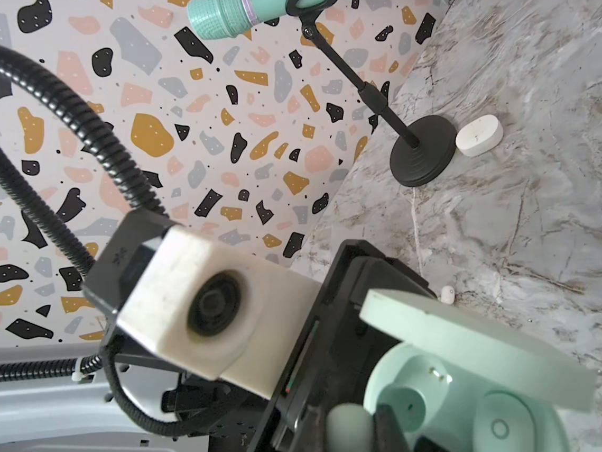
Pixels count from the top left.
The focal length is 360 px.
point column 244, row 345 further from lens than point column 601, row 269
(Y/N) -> N
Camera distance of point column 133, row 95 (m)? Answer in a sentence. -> The camera is separated from point column 133, row 95 by 0.579 m.
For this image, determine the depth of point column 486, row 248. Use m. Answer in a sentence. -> The distance from the camera to point column 486, row 248 is 0.396 m.
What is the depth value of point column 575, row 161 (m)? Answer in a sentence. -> The estimated depth of point column 575, row 161 from the camera is 0.353 m.
